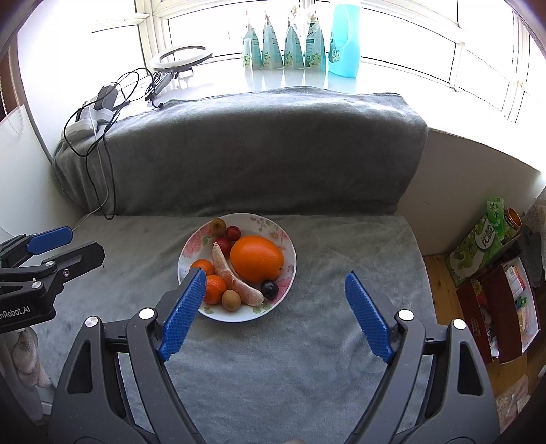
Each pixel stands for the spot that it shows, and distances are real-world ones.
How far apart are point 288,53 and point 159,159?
480 mm

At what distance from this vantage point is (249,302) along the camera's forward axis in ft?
0.85

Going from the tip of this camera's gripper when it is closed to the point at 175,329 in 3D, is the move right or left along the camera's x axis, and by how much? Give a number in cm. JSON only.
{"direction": "left", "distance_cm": 4.2}

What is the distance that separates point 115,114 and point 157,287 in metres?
0.34

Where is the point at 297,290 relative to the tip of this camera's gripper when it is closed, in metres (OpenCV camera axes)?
(0.033, 0.074, 0.165)

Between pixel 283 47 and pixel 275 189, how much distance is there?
1.591 feet

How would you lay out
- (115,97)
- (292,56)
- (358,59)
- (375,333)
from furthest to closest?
(292,56) > (358,59) > (115,97) > (375,333)

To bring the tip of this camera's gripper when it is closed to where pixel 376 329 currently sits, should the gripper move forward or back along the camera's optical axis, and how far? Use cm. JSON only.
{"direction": "back", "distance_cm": 5.8}

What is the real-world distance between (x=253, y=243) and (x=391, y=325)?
227 millimetres

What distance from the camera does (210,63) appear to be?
68.9 cm

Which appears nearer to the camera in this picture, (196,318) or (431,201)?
(196,318)

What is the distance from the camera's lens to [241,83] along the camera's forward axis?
44.0 cm

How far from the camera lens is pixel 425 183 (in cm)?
35.3

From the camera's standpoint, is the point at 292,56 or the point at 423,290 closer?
the point at 423,290

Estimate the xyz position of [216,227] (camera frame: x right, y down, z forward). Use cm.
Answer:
(-9.2, 1.9, 32.6)

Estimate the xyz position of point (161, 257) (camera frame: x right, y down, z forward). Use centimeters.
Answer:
(-20.3, 7.6, 33.6)

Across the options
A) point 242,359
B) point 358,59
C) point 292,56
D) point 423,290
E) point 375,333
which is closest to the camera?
point 375,333

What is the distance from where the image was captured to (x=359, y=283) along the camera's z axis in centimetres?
9.6

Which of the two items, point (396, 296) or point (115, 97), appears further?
point (115, 97)

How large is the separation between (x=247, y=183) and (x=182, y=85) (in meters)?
0.42

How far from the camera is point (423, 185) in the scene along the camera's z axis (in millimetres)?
359

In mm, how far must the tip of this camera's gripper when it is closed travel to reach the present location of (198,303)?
52

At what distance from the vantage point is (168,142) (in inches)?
11.66

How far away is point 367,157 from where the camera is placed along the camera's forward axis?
30.3 cm

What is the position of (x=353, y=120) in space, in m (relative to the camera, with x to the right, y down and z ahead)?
(0.114, -0.136, 0.264)

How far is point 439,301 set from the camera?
46.7 centimetres

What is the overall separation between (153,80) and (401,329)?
0.69 metres
